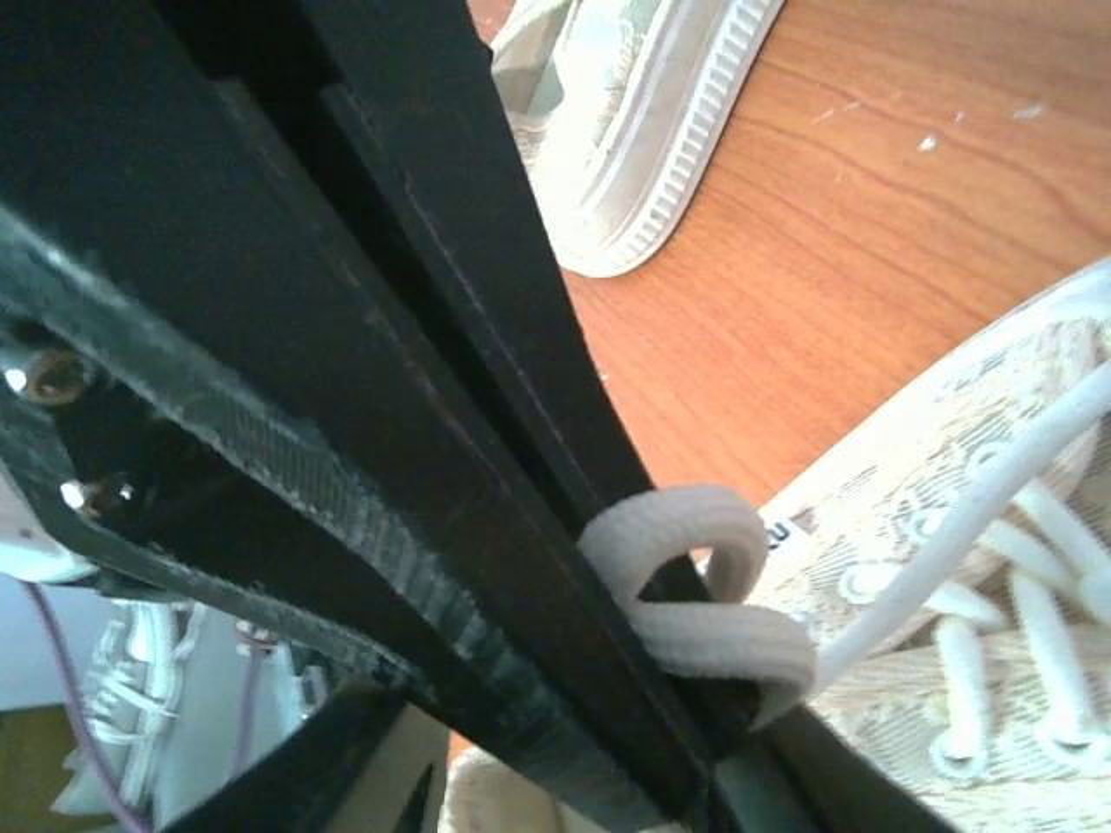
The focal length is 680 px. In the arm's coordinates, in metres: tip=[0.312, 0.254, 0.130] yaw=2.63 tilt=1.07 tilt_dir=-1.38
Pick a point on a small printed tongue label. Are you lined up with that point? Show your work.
Small printed tongue label: pixel (785, 533)
Spot straight below the gripper: (563, 656)
Offset right in the image ~ -0.004 m
Offset up in the image ~ 0.023 m
Image right, in the arm's axes = (cos(yaw), sin(yaw)) = (cos(2.63), sin(2.63)) = (-0.872, 0.490)
Image up, in the arm's axes = (-sin(yaw), cos(yaw)) = (-0.490, -0.872)
Move = offset right * image right + offset up * image up = -0.004 * (-0.872, 0.490) + 0.023 * (-0.490, -0.872) = (-0.008, -0.022) m
Target = tip + move = (0.312, 0.254) + (-0.008, -0.022) = (0.304, 0.232) m
Distance to move = sqrt((-0.008)**2 + (-0.022)**2) = 0.023 m
Lined up (within 0.02 m)? 0.023 >= 0.02, so no
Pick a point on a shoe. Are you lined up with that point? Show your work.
Shoe: pixel (618, 91)
Spot straight below the gripper: (563, 656)
Offset right in the image ~ -0.055 m (measured parallel to the ground, though from here the point appears right of the landing spot)
Offset up in the image ~ 0.173 m
Image right, in the arm's axes = (cos(yaw), sin(yaw)) = (cos(2.63), sin(2.63)) = (-0.872, 0.490)
Image up, in the arm's axes = (-sin(yaw), cos(yaw)) = (-0.490, -0.872)
Move = offset right * image right + offset up * image up = -0.055 * (-0.872, 0.490) + 0.173 * (-0.490, -0.872) = (-0.037, -0.178) m
Target = tip + move = (0.312, 0.254) + (-0.037, -0.178) = (0.275, 0.076) m
Distance to move = sqrt((-0.037)**2 + (-0.178)**2) = 0.182 m
Lined up (within 0.02 m)? 0.182 >= 0.02, so no
